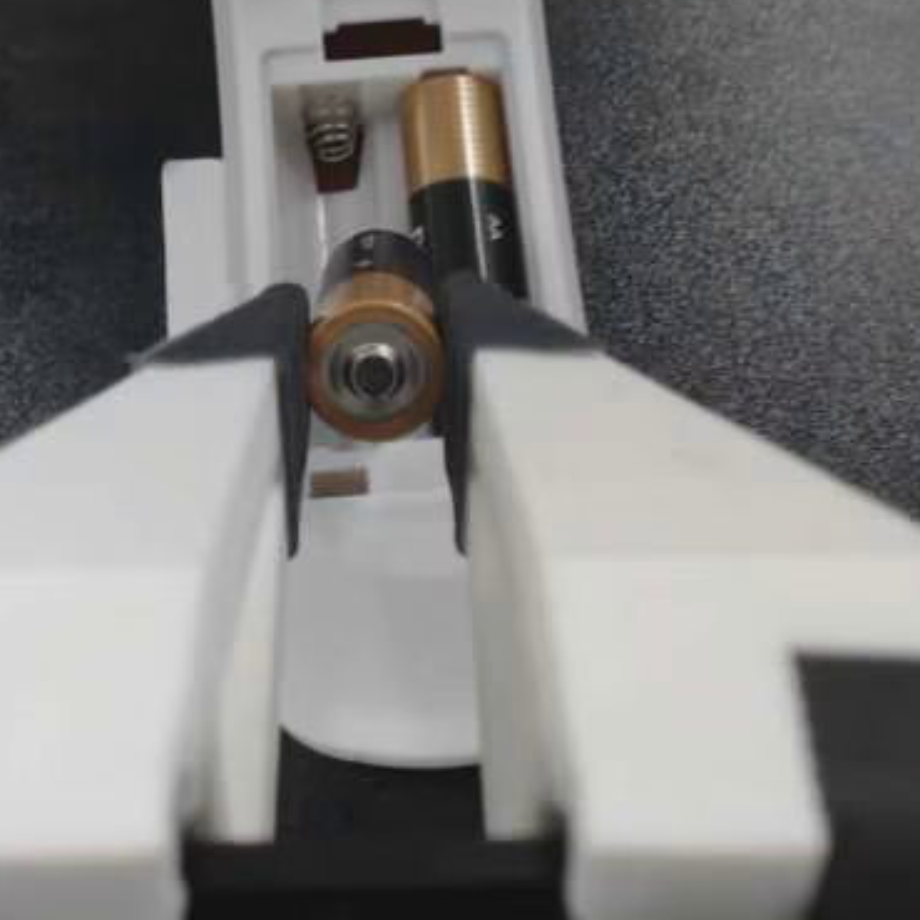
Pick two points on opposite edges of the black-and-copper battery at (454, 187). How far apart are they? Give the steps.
Real span: about 1.3 cm
Opposite edges: (410, 193), (511, 180)
Span in pixels = sqrt((511 - 410)^2 + (193 - 180)^2) = 102 px
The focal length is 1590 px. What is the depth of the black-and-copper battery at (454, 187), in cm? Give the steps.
Distance from the camera = focal length * real span / span in pixels = 1590 * 1.3 / 102 = 20.3 cm
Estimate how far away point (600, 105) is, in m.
0.233
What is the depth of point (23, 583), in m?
0.068
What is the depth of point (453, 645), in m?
0.184
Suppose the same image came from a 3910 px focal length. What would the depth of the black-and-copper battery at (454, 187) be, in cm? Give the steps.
Distance from the camera = focal length * real span / span in pixels = 3910 * 1.3 / 102 = 49.8 cm
